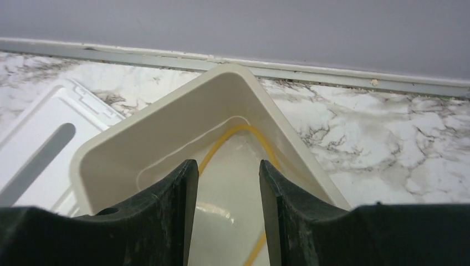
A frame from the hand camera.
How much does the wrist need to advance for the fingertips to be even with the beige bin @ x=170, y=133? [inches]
Estimated 4.7 inches.
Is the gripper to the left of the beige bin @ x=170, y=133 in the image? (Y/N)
N
